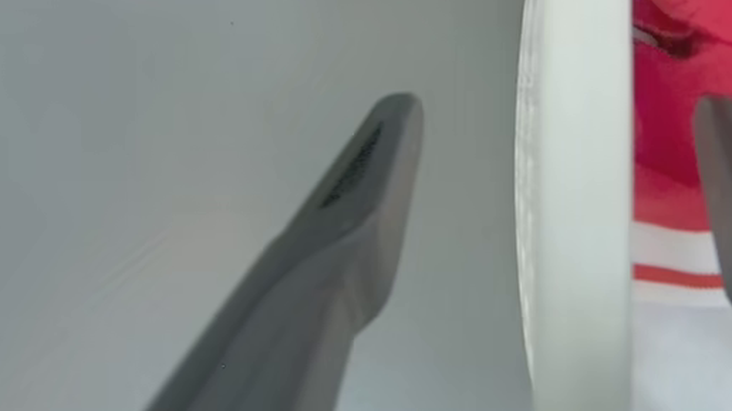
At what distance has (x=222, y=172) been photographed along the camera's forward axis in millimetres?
217

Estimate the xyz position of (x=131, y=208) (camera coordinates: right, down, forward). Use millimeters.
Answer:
(-65, -1, 219)

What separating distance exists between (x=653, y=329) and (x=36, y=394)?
17.9 centimetres

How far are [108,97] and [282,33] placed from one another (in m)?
0.050

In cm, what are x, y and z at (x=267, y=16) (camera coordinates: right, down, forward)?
(-2.9, -5.5, 20.9)

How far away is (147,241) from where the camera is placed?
22.1 centimetres

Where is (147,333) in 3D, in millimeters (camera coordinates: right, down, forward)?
(-60, 35, 226)

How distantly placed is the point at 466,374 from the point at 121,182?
0.117 meters

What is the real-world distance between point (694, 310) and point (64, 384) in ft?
0.591

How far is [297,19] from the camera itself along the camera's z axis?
0.209 m

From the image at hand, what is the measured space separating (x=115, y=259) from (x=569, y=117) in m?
0.179

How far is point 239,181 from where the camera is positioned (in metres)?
0.218

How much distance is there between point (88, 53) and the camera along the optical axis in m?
0.211

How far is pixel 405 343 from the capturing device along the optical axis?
0.745 ft

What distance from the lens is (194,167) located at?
0.217m

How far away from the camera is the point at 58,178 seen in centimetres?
21.7

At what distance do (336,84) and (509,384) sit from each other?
11.0cm

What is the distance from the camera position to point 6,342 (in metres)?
0.226
